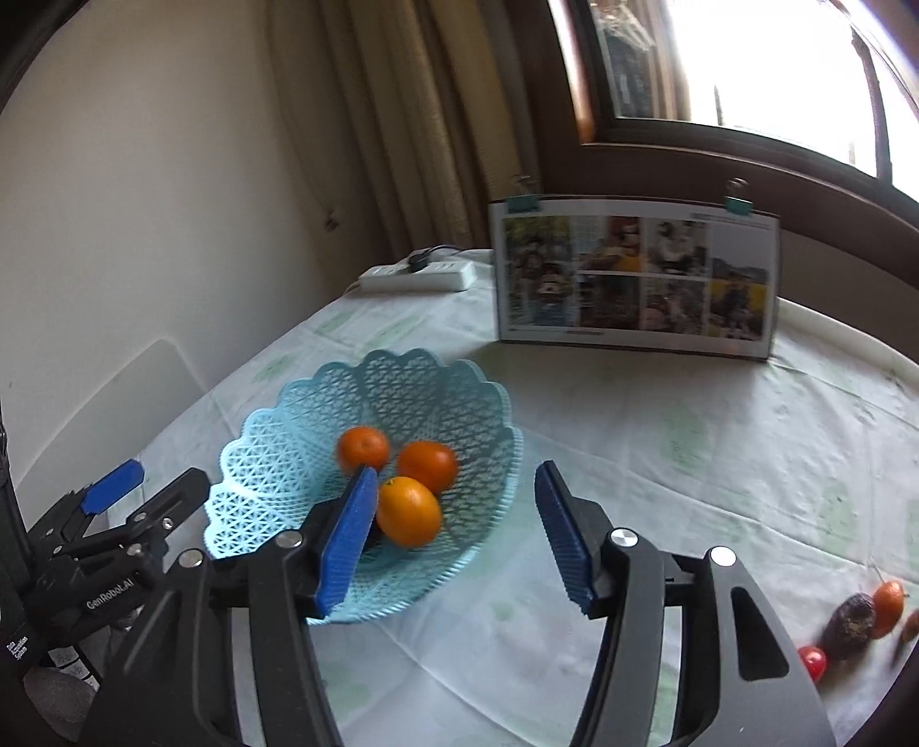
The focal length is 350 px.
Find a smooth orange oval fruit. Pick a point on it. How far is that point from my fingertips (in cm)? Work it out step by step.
Where the fingertips would meet: pixel (459, 476), depth ~ 12.9 cm
Smooth orange oval fruit: pixel (362, 445), depth ~ 23.6 cm
Ahead = object depth - fingertip depth = 23.6 - 12.9 = 10.7 cm
Right of the fingertips ~ -6.7 cm
Down from the fingertips ~ 0.9 cm
Total distance = sqrt(ahead**2 + right**2 + down**2) = sqrt(10.7**2 + (-6.7)**2 + 0.9**2) = 12.7 cm
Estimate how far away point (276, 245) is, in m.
0.69
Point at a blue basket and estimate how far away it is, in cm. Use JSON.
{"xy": [279, 468], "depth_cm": 25.3}
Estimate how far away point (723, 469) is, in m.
0.19
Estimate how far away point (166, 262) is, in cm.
51.1
